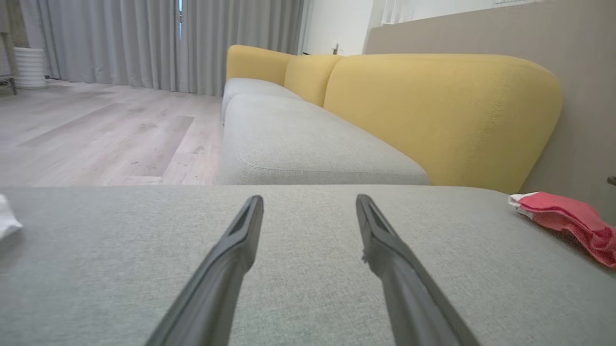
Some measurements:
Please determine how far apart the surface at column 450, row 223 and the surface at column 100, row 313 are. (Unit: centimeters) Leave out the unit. 35.8
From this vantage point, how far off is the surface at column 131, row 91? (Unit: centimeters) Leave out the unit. 263.4
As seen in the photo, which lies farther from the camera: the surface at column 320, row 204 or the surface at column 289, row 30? surface at column 289, row 30
